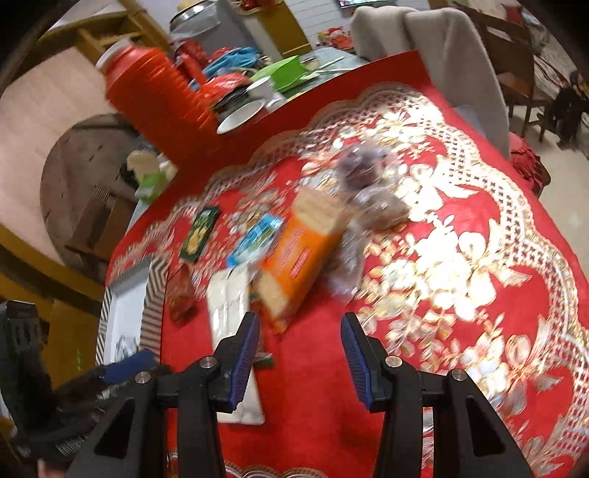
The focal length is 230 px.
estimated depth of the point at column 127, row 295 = 37.2 centimeters
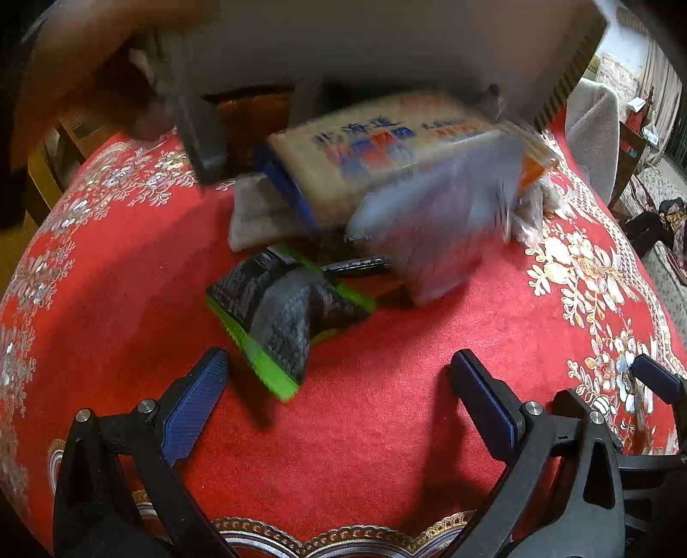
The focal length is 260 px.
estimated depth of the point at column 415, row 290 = 11.7 centimeters
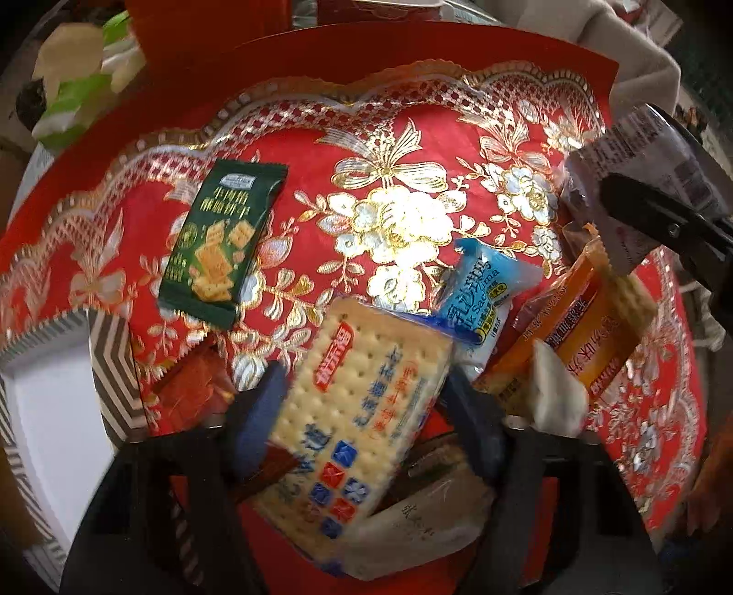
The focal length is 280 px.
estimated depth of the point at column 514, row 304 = 14.2 centimeters
